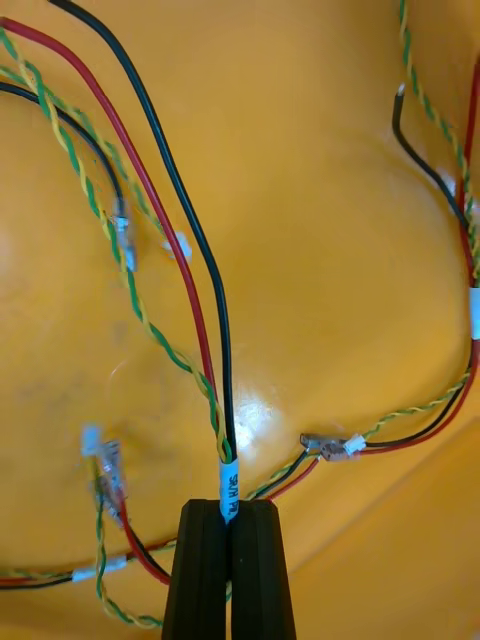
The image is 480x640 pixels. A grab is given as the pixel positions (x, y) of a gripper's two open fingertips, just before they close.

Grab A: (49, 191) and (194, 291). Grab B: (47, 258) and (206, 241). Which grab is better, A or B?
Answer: B

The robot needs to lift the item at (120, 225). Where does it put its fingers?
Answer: [[84, 253], [172, 246]]

